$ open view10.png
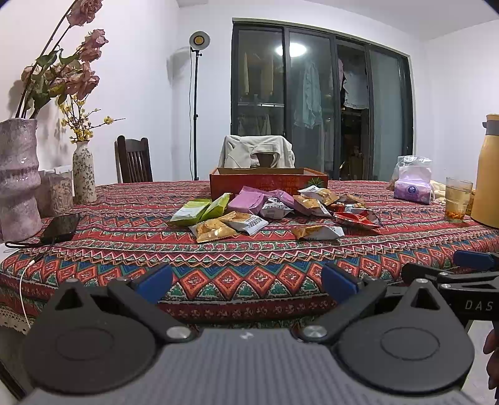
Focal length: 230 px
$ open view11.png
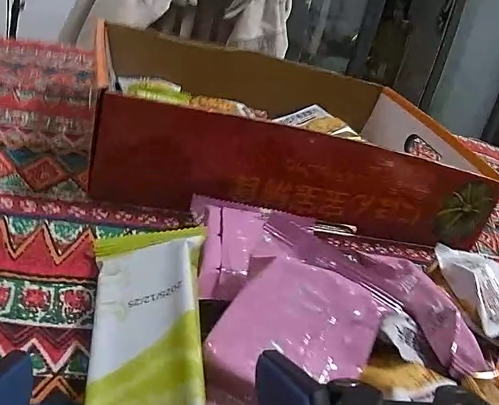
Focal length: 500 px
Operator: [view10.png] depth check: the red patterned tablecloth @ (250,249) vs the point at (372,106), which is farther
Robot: The point at (372,106).
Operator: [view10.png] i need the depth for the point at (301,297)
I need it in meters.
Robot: Depth: 0.233 m.
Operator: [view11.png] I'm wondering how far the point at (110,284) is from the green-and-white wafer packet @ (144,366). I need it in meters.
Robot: 0.052 m or so.
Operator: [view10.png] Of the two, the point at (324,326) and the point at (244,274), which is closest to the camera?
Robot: The point at (324,326) sits closer.
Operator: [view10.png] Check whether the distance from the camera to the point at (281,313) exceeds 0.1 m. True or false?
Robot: true
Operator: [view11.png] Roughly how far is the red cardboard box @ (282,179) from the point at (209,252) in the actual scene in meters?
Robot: That's roughly 0.089 m.
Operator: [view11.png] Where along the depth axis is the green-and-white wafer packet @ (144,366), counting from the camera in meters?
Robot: It's about 0.155 m away.
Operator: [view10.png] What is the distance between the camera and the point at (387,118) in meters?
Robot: The point at (387,118) sits about 2.337 m away.
